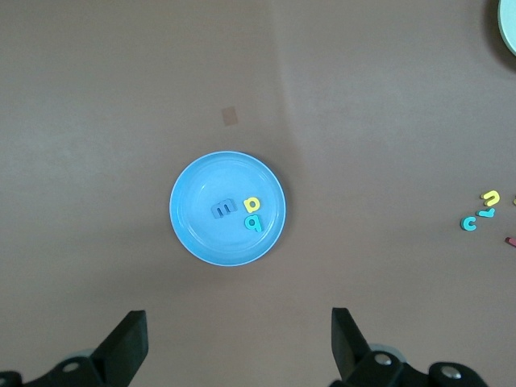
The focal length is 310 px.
1. How much distance separates the camera from the blue plate at (228, 207)? Round it.
55 cm
2. Can you estimate how wide the blue plate at (228, 207) actually is? Round it.
20 cm
